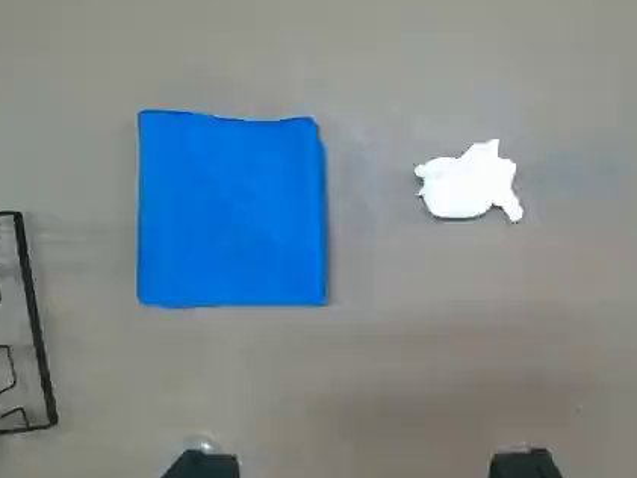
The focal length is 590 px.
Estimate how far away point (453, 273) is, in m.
0.598
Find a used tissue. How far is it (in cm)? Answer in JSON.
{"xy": [469, 188], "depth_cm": 57.7}
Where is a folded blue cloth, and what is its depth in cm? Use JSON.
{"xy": [233, 209], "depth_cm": 56.5}
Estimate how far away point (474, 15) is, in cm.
57.1
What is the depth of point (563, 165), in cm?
58.7
